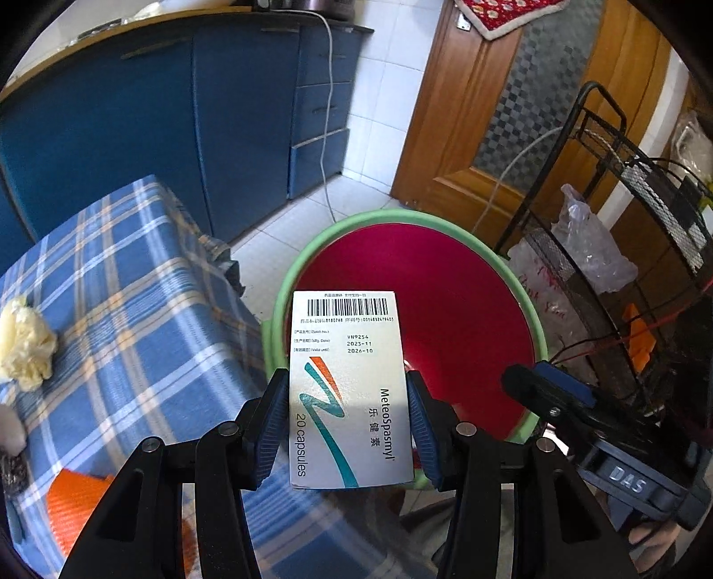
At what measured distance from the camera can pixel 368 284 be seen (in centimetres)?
31.9

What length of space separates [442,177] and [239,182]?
0.791 m

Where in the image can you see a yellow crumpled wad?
(25,343)

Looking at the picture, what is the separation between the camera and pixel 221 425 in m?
0.074

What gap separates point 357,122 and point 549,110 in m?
0.826

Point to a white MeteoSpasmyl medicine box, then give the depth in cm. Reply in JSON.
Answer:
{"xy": [348, 388], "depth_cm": 10.7}

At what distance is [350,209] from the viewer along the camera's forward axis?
3.763ft

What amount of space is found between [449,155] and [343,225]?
944 mm

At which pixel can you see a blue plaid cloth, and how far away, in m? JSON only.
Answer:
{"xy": [134, 312], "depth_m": 0.148}

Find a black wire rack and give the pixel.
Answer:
(624, 223)

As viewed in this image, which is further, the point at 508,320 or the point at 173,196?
the point at 173,196

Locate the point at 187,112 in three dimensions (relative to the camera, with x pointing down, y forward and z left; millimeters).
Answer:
(-449, 438, 380)

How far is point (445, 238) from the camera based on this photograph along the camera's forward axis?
271 millimetres

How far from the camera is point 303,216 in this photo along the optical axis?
1073 millimetres

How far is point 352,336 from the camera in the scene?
118 mm

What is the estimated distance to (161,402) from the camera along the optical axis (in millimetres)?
121

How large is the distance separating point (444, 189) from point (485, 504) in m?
1.182

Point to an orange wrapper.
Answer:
(76, 499)

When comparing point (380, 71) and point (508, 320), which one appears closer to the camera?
point (508, 320)

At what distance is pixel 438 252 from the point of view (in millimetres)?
287

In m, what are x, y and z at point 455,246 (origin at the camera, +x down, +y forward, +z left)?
(-0.062, 0.273, -0.111)

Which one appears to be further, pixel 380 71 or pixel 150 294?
pixel 380 71
